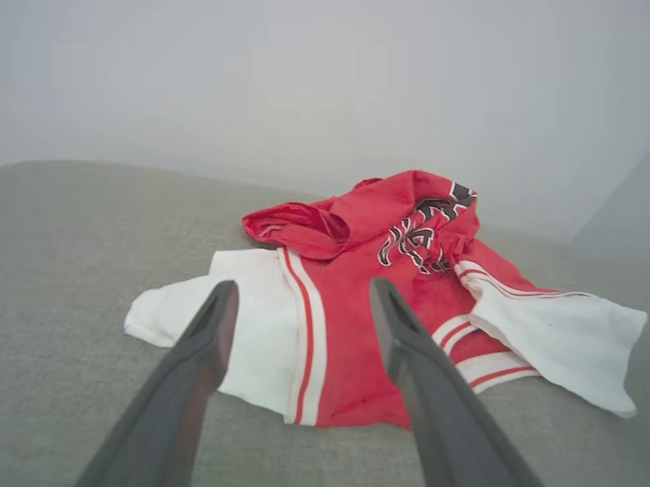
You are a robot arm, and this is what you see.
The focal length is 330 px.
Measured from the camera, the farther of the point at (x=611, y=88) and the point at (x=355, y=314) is the point at (x=611, y=88).
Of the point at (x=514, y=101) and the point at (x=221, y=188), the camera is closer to the point at (x=221, y=188).
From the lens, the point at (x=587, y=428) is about 22.1 cm away.
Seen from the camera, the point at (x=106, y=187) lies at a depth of 34.0 cm.
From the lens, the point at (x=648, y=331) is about 32.0 cm away.
